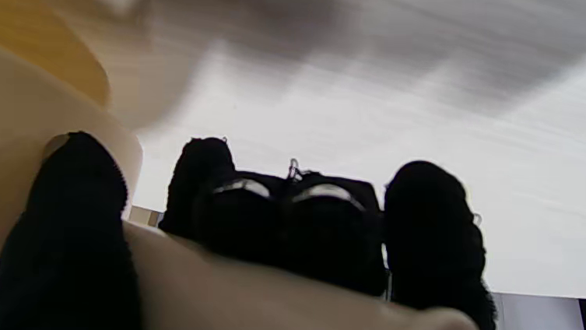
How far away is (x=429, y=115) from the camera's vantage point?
6.12 inches

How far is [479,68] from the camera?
0.121 meters

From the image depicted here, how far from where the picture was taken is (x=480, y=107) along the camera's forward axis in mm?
141

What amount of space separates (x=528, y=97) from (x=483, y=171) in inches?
2.89

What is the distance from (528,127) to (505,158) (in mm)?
34

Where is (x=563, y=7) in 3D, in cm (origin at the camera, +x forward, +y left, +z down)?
(9.3, -5.9, -3.4)

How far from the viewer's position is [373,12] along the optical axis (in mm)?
107

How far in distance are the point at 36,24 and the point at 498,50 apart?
15.6 centimetres

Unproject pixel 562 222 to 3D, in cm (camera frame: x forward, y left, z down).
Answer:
(24.5, -14.9, 3.1)

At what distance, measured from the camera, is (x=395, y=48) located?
0.120m

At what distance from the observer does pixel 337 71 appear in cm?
13.9

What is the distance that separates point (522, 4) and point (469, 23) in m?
0.012

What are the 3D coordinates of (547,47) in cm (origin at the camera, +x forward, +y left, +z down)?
(10.7, -6.3, -2.9)

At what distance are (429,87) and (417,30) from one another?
2.9cm

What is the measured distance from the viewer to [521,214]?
24.9 cm

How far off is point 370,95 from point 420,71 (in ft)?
0.084

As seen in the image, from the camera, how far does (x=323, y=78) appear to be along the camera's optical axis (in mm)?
147

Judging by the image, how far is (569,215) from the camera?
0.230m
